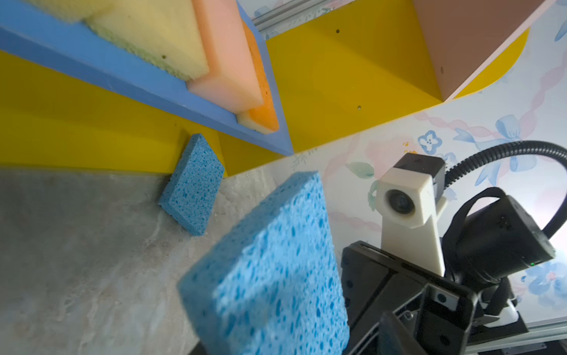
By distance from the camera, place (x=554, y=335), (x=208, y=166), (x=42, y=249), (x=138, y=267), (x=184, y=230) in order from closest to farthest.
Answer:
1. (x=42, y=249)
2. (x=138, y=267)
3. (x=184, y=230)
4. (x=208, y=166)
5. (x=554, y=335)

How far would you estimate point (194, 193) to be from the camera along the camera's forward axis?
1.206 ft

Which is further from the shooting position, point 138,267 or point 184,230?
point 184,230

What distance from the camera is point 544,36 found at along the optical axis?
0.60 meters

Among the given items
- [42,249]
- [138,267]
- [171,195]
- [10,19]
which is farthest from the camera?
[171,195]

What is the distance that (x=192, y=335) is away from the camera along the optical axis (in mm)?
321

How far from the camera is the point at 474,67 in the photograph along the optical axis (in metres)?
0.27

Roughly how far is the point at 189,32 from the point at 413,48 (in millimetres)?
360

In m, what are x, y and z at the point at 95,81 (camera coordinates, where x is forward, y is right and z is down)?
(0.135, -0.091, -0.044)

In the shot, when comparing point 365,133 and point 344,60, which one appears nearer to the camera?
point 344,60

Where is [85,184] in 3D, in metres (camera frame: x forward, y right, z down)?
(0.257, -0.183, 0.006)

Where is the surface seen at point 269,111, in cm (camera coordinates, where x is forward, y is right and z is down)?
(29.4, -1.5, -7.0)

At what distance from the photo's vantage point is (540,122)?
1.973 feet

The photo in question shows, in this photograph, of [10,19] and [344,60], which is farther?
[344,60]

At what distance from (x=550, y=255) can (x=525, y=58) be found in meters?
0.69

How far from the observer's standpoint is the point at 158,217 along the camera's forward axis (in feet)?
1.07

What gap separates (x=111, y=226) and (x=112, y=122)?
0.333 feet

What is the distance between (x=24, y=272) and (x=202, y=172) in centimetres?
21.3

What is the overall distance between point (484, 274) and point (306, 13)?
81.6cm

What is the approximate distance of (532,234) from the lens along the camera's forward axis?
7.24 inches

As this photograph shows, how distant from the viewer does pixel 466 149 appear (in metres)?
0.66

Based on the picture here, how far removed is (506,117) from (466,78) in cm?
50.1

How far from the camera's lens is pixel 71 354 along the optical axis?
0.21m
